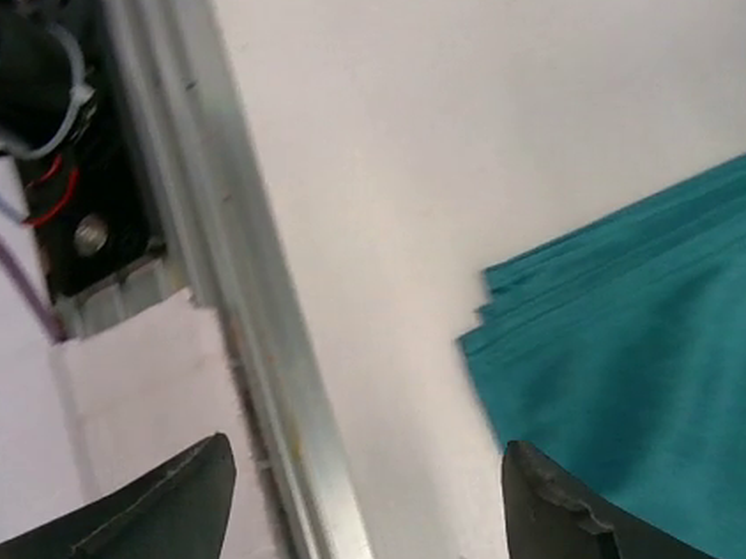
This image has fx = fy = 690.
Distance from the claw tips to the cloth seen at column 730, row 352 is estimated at 14.9 centimeters.
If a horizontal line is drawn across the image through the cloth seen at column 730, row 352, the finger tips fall below it.
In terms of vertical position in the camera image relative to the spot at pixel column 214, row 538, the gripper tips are further up.
